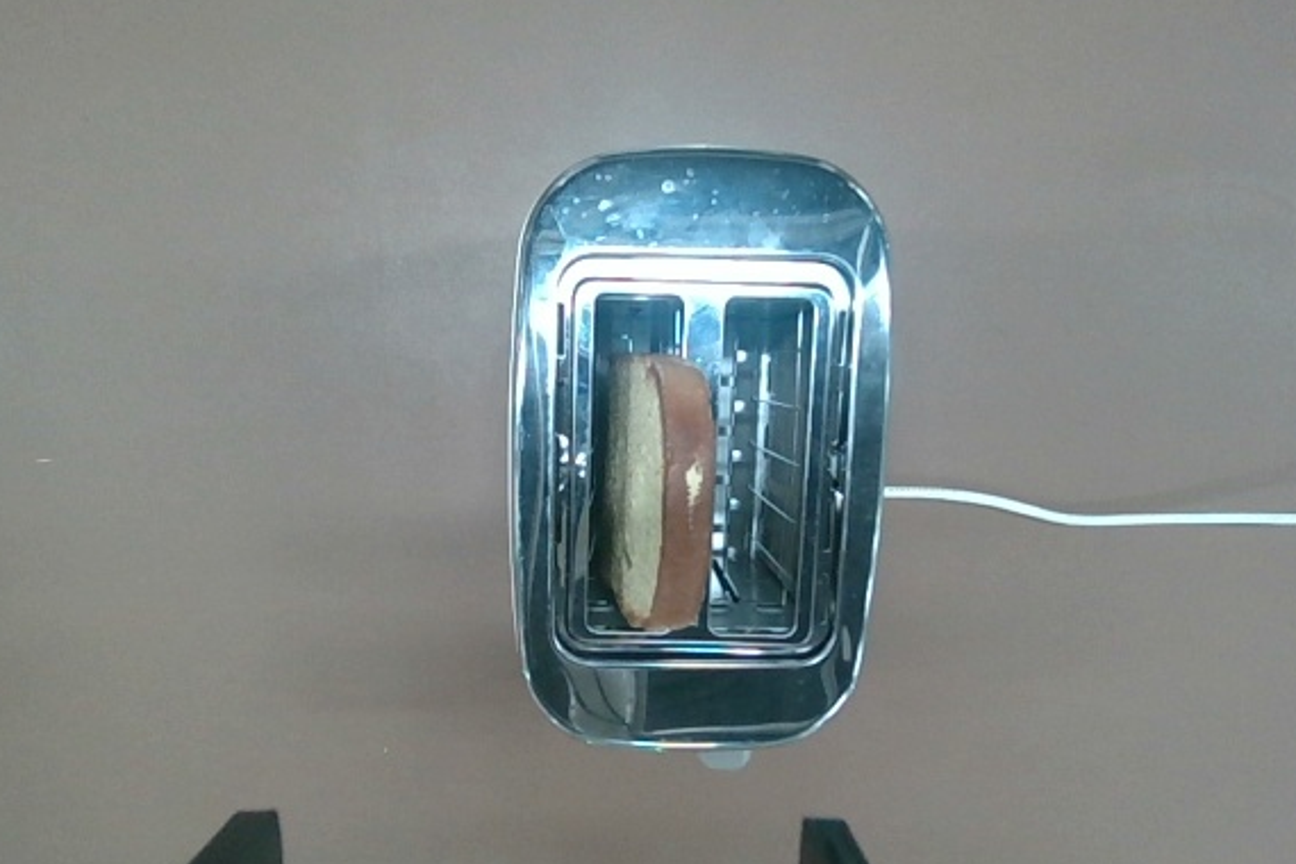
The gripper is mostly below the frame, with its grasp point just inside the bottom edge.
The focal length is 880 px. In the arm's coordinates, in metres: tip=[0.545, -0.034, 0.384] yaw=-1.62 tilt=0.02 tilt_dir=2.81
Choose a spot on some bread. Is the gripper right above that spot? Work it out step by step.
Bread: at (660, 405)
Spot straight below the gripper: (581, 590)
Offset right in the picture ≈ 0.030 m
Offset up in the picture ≈ 0.077 m
Picture right, in the arm's axes = (cos(yaw), sin(yaw)) = (cos(-1.62), sin(-1.62)) = (-0.049, -0.999)
Picture up, in the arm's axes = (-sin(yaw), cos(yaw)) = (0.999, -0.049)
Move = offset right * picture right + offset up * picture up = 0.030 * (-0.049, -0.999) + 0.077 * (0.999, -0.049) = (0.075, -0.034) m
Target = tip + move = (0.545, -0.034) + (0.075, -0.034) = (0.620, -0.068) m
Distance to move = sqrt(0.075^2 + (-0.034)^2) = 0.082 m
Lined up (within 0.02 m)? 0.082 >= 0.02, so no
